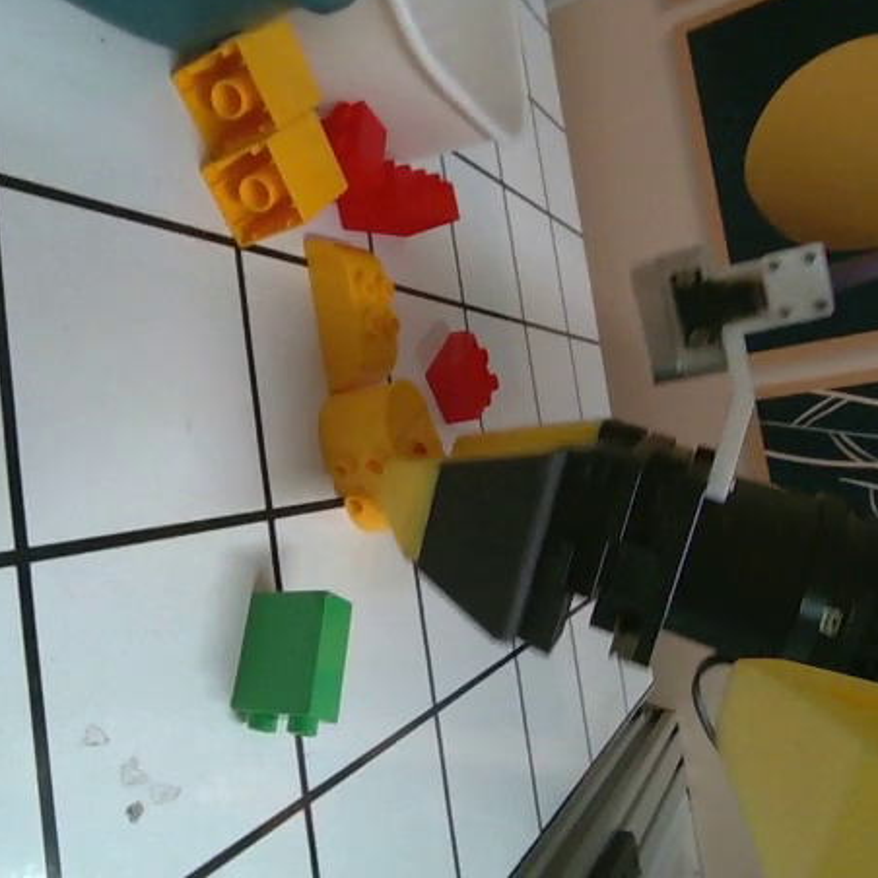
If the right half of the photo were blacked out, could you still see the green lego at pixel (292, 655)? yes
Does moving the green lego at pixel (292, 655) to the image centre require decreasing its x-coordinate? no
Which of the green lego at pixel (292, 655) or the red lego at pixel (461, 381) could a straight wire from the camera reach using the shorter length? the green lego
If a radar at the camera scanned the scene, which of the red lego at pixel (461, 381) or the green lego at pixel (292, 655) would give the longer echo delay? the red lego
